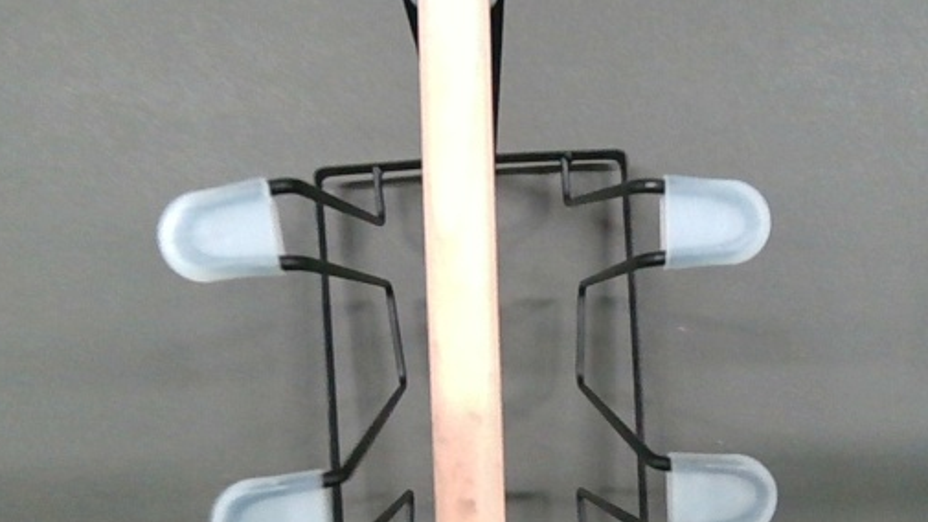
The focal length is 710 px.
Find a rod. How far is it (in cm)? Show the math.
Position in the image: (452, 8)
Opposite edges: (431, 387), (501, 384)
Apparent size = sqrt((501 - 431)^2 + (387 - 384)^2) = 70 px
Real size ≈ 1.4 cm
Depth = focal length * real size / apparent size = 710 * 1.4 / 70 = 14.2 cm
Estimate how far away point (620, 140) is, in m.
0.315
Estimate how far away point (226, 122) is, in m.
0.308
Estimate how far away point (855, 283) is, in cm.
32.6
